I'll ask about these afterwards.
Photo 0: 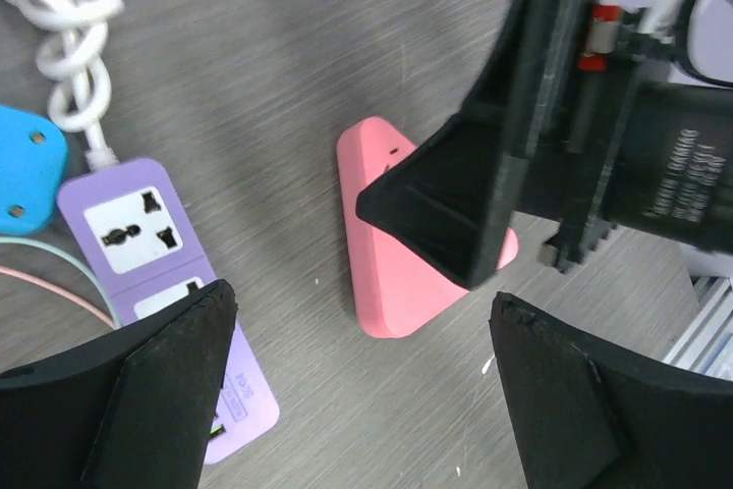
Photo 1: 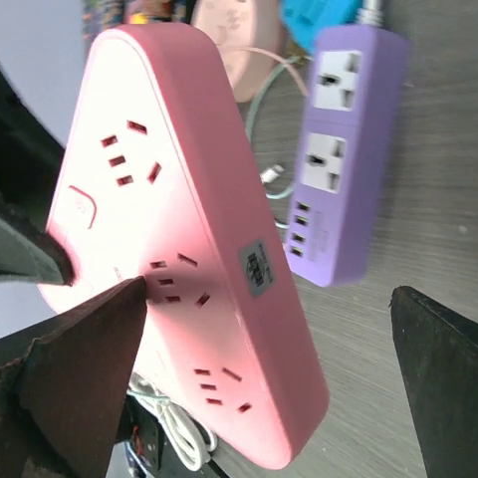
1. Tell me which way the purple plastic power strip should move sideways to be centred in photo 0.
right
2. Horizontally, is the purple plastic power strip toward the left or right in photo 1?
right
